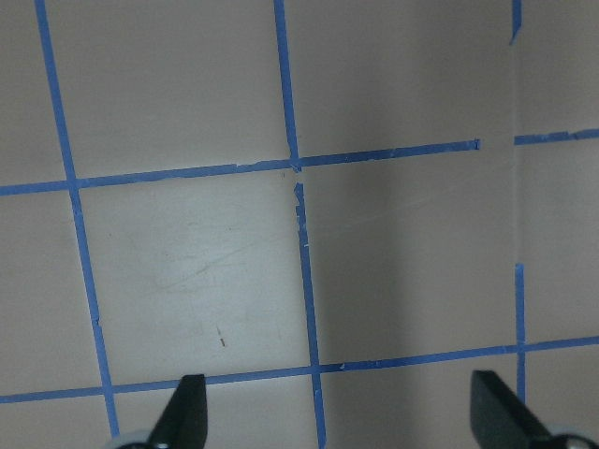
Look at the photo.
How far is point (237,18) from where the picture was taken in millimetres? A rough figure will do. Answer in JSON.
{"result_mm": 438}
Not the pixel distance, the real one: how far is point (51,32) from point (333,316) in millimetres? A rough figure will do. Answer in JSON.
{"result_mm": 418}
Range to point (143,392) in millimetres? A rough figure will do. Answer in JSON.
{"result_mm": 499}
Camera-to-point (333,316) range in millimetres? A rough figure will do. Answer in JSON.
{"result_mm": 490}
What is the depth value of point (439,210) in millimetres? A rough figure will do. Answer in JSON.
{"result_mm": 474}
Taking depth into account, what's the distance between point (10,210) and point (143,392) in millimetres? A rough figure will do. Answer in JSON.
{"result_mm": 247}
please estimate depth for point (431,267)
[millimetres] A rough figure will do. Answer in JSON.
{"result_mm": 484}
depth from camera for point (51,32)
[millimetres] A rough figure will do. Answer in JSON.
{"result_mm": 435}
